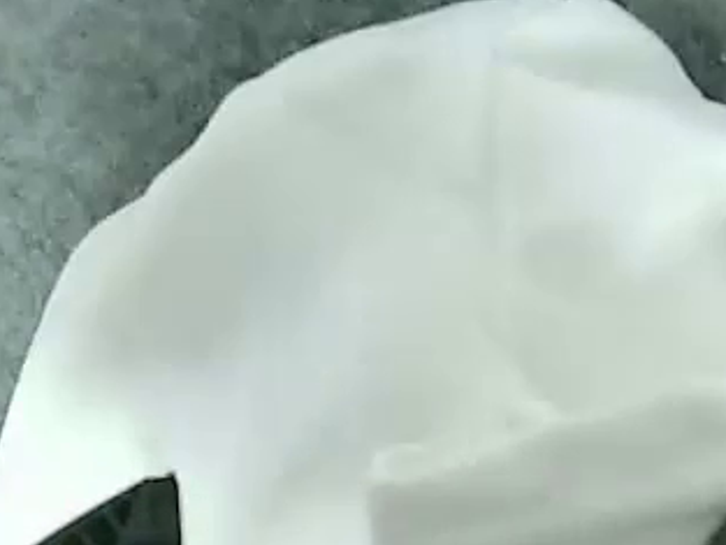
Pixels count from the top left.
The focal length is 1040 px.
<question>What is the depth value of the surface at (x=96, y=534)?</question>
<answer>Maybe 113 millimeters.</answer>
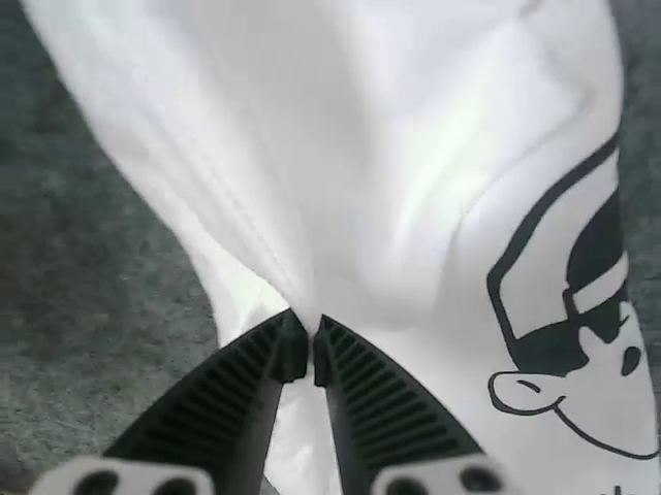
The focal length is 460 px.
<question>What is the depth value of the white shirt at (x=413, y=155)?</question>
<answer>Maybe 130 millimeters.</answer>
